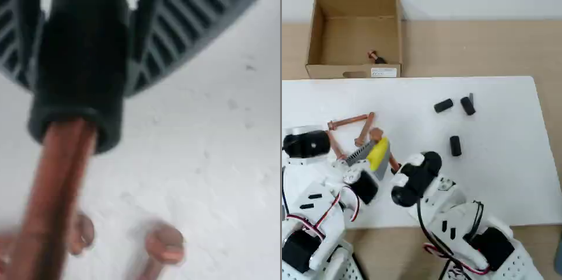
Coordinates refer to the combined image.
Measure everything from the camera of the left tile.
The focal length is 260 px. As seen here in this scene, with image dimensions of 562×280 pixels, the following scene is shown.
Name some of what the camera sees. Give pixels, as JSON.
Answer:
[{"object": "copper bolt shaft", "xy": [58, 199]}, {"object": "black sleeve", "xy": [81, 88]}]

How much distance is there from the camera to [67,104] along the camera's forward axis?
8.2 cm

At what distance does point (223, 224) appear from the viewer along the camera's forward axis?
0.201 meters

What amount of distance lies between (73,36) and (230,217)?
172 millimetres

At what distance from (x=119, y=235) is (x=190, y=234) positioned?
53 millimetres

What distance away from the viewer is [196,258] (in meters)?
0.193

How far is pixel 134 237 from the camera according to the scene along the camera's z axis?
201 mm

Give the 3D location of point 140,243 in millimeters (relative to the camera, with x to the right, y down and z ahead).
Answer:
(0, 77, 199)

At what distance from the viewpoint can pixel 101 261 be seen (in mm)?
196

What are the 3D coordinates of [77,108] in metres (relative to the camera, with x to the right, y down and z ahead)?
(-0.019, -0.010, 0.082)

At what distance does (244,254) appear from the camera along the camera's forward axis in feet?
0.630

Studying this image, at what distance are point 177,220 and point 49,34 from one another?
0.160 m

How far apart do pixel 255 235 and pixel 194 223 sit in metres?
0.045

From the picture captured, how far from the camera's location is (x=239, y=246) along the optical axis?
7.66 inches

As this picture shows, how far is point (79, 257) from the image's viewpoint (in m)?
0.197
